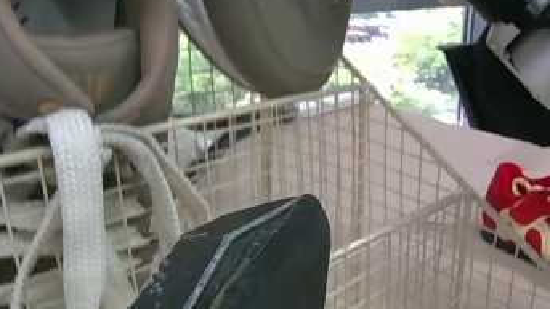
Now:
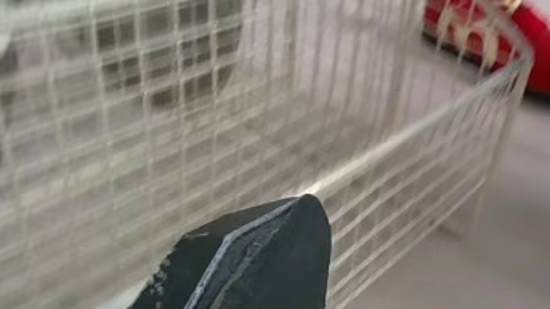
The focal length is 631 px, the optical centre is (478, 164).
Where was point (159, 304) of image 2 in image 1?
on the gripper
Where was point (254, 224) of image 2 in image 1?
on the gripper
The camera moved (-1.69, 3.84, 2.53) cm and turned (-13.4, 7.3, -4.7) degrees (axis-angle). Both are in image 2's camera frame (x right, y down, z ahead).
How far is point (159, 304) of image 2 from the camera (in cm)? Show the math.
In image 1: it moves with the camera, so can't triangulate
Depth ≈ 6.3 cm
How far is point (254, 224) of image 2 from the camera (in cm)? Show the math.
In image 1: it moves with the camera, so can't triangulate
Depth ≈ 7.7 cm
